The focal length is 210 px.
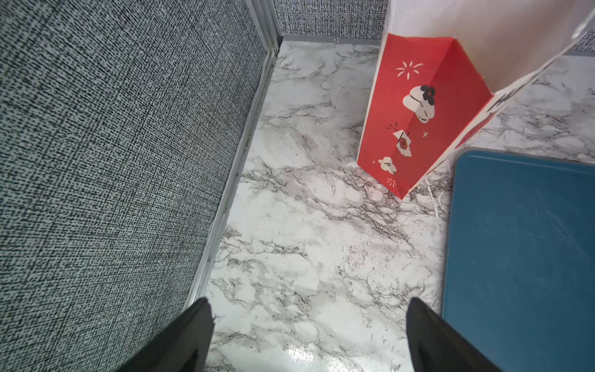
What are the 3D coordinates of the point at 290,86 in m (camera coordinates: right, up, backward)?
(-0.030, 0.225, -0.480)

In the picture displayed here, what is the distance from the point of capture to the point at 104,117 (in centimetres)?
25.7

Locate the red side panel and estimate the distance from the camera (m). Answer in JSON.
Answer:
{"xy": [415, 119], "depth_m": 0.229}

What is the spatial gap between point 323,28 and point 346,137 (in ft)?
0.933

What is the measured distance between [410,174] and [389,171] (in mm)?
52

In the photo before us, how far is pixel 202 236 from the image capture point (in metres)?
0.463

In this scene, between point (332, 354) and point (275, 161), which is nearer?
point (332, 354)

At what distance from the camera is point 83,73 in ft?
0.760

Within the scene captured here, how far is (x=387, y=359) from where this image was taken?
32.7 cm

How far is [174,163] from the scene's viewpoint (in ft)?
1.197

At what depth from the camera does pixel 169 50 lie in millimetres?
318

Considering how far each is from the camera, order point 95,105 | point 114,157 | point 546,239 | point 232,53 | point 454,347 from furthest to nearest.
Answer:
point 232,53, point 546,239, point 114,157, point 95,105, point 454,347

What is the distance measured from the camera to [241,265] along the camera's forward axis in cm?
39.7

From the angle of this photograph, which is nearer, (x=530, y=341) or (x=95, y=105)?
(x=95, y=105)

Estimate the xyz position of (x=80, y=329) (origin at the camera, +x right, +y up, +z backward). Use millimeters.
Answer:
(-295, -171, -273)

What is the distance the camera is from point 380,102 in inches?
9.22

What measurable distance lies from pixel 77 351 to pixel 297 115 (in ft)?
1.611

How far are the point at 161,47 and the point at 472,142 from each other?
0.540 metres
